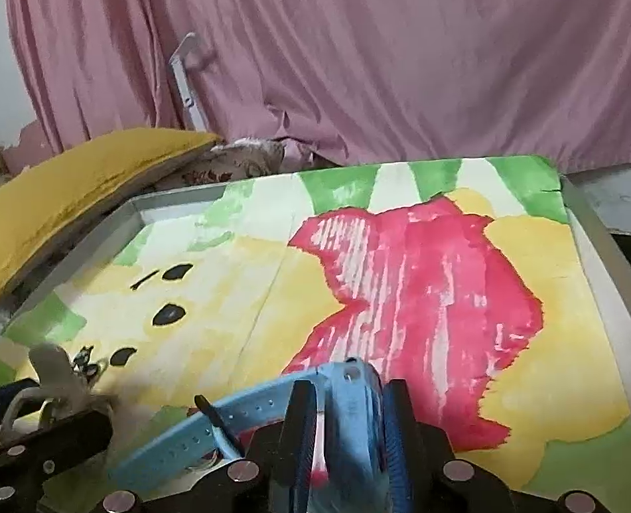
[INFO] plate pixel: not in frame
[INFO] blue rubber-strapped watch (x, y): x=340, y=407
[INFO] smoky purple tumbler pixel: not visible
